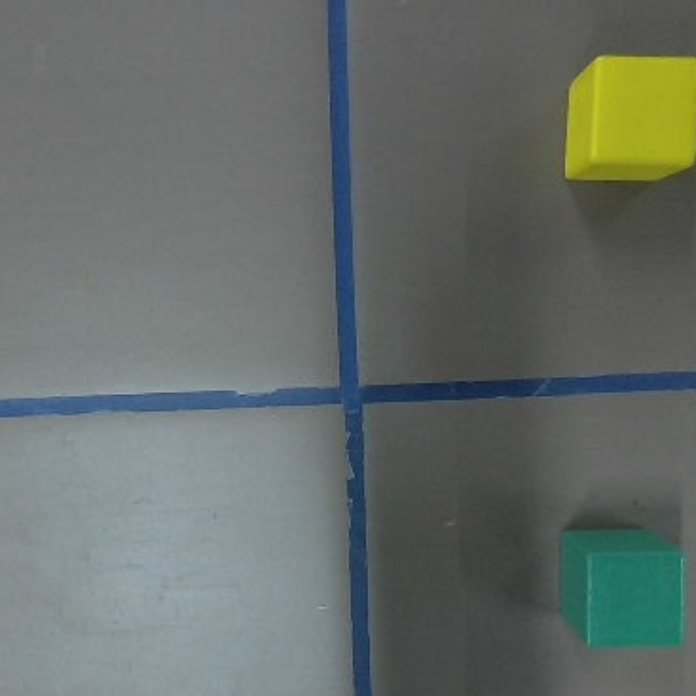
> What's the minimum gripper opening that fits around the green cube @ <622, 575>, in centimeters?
About 6.4 cm
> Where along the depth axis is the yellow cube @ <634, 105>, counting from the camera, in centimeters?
About 41.4 cm
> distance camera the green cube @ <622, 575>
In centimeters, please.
About 44.3 cm
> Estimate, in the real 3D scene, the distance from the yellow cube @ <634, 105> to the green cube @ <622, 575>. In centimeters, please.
About 23.0 cm
